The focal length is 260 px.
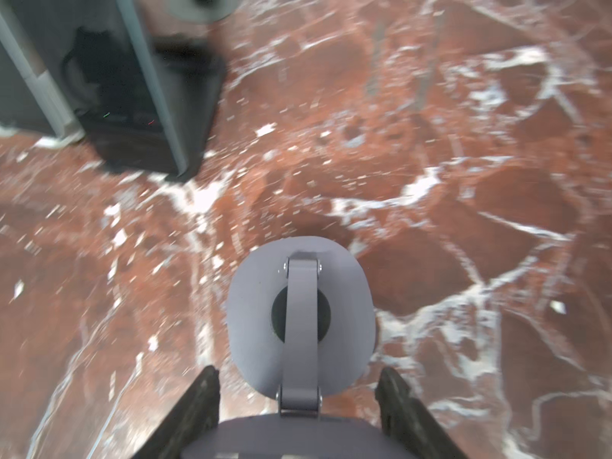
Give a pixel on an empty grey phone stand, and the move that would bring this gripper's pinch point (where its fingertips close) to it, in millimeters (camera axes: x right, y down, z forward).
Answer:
[301,318], offset (3, -12, 27)

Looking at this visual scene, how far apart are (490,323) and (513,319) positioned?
0.052 feet

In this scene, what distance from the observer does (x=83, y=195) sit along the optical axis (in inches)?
8.22

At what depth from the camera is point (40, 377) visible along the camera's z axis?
173 millimetres

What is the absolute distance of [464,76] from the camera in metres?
0.23

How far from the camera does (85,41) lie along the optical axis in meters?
0.13

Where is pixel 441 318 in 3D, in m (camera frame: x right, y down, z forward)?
(0.091, 0.057, 0.178)

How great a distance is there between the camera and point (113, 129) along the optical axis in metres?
0.17

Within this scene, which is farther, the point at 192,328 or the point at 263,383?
the point at 192,328

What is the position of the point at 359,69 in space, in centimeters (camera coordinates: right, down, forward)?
(4.7, -13.4, 23.4)

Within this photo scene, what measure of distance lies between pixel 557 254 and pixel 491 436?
0.402 feet

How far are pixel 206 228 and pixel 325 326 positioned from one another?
0.385 ft

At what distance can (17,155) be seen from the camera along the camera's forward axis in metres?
0.22

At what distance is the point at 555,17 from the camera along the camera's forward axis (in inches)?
9.57

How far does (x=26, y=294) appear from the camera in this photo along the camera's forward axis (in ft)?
0.62

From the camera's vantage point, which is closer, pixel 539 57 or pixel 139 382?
pixel 139 382

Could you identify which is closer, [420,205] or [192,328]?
[192,328]

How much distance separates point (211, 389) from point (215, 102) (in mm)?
212
